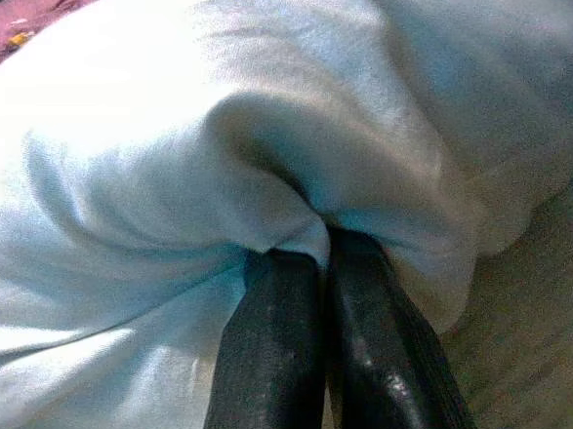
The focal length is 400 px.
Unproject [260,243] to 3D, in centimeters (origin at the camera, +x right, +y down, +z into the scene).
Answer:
(-0.5, 0.6, 7.7)

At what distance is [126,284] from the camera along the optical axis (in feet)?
0.302

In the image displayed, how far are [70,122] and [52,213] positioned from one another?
1.9 cm

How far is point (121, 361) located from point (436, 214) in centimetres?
8.1

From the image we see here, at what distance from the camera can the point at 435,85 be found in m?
0.095

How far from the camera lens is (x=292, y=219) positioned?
0.075 metres

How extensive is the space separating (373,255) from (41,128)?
0.232ft

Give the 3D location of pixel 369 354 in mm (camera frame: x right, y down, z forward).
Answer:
(12, 21, 59)

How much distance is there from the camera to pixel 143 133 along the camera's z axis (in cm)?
6.4

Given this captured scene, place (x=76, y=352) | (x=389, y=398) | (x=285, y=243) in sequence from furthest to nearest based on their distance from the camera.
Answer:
(x=76, y=352) → (x=285, y=243) → (x=389, y=398)

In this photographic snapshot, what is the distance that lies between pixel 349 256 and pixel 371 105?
0.102 feet

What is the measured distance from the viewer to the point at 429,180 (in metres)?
0.082

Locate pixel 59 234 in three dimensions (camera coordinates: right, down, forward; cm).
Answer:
(-4.8, 0.4, 8.4)

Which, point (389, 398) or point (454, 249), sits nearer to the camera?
point (389, 398)

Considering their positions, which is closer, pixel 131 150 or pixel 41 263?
pixel 131 150

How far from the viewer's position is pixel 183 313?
9.4 cm

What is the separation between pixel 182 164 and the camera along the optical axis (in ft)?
0.205

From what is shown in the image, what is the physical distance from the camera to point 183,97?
0.218 ft

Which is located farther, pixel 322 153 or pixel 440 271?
pixel 440 271

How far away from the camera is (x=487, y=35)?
99mm

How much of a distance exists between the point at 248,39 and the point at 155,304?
64 mm

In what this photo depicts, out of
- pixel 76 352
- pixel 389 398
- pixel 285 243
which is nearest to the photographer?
pixel 389 398

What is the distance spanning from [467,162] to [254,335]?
0.074 m
